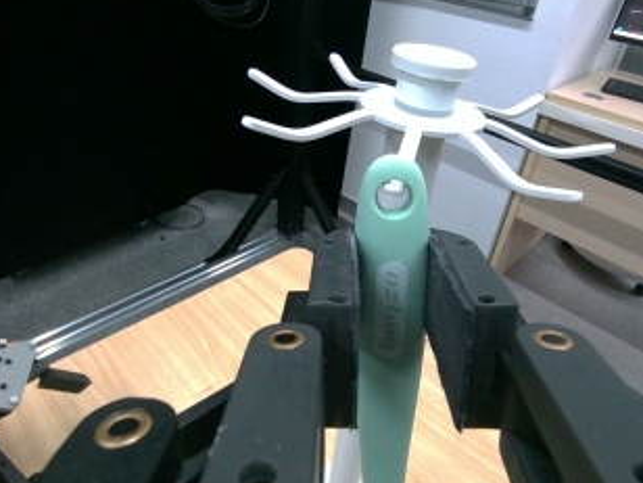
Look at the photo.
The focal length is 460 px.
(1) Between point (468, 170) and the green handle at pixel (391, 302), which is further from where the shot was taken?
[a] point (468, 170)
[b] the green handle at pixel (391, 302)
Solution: a
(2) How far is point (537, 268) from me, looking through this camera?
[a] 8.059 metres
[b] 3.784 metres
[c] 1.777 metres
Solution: c
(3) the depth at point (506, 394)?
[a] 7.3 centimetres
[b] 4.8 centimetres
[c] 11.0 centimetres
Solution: a
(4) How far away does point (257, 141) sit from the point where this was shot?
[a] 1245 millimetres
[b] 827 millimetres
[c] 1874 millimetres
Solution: c
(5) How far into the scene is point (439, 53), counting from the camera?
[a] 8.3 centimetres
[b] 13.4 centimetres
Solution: b
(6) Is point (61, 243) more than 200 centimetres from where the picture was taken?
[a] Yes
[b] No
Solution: b
